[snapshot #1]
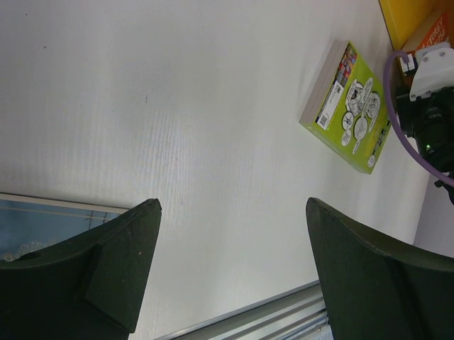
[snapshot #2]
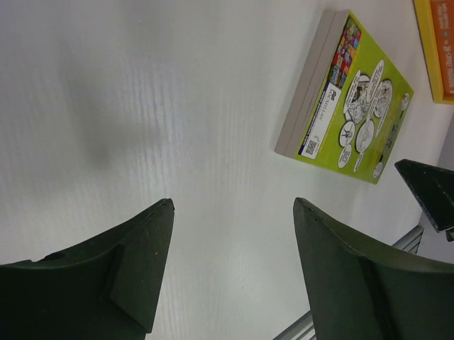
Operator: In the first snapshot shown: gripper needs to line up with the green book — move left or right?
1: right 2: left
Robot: 1: right
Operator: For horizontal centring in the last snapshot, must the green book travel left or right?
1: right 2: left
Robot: 2: left
